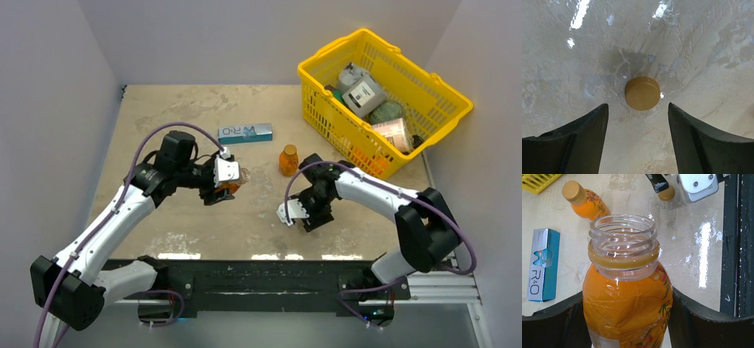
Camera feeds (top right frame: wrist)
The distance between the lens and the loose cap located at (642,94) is 16 cm.
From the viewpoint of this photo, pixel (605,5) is 13 cm away.
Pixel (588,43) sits 15 cm from the camera.
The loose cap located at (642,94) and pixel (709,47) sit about 8 cm from each other.
